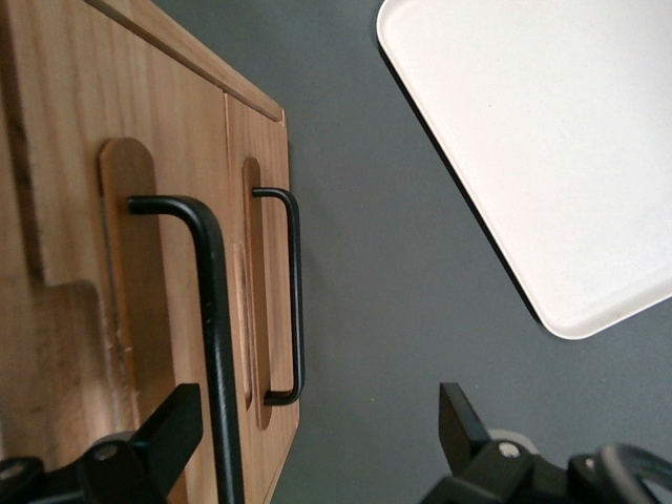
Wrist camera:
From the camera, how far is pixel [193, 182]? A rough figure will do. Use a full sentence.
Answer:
The distance between the camera and pixel [193, 182] comes out to 20 cm.
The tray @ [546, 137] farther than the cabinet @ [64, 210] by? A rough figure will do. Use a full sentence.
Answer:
Seen from the camera, the tray @ [546, 137] lies further off than the cabinet @ [64, 210] by about 26 cm.
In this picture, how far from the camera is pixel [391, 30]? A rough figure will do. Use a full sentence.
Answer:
Pixel [391, 30] sits 38 cm from the camera.
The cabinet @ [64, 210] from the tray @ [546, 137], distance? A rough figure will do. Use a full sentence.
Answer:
distance from the cabinet @ [64, 210] to the tray @ [546, 137] is roughly 39 cm
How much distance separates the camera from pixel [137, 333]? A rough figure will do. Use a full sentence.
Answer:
The camera sees pixel [137, 333] at a depth of 15 cm.
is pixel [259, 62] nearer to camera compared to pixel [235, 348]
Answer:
No.
